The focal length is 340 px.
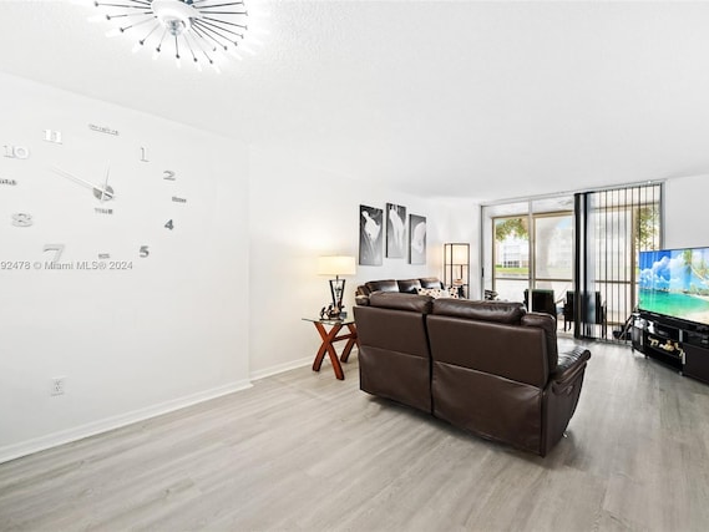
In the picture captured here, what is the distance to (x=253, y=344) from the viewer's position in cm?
376

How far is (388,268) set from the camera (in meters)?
5.67

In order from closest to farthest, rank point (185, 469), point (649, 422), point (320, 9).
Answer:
point (320, 9)
point (185, 469)
point (649, 422)

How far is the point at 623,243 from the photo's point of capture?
16.3ft

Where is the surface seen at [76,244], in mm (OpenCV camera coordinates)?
(-2038, -156, 2625)

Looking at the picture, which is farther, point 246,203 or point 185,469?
point 246,203

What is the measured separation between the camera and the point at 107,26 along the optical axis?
189 cm

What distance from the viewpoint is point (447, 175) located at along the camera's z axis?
4680 millimetres

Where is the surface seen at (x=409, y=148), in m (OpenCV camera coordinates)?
(0.60, -1.26, 3.64)

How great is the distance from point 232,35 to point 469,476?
2.83m

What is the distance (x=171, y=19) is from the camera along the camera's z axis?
64.4 inches

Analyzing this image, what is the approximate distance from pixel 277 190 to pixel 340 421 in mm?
2600

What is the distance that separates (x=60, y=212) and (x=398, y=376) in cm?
281

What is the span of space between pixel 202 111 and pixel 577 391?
3708mm

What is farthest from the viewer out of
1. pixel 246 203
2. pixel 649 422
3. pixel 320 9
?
pixel 246 203

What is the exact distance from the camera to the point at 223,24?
1.78 meters

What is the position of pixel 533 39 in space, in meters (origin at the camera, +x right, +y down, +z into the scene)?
(0.97, -1.22, 1.78)

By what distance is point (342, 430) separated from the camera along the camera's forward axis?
8.46 feet

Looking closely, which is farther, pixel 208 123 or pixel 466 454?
pixel 208 123

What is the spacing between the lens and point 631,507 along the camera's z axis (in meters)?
1.67

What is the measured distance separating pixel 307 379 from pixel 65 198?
2.60 meters

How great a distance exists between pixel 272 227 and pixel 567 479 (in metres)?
3.42

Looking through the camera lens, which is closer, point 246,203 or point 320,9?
point 320,9
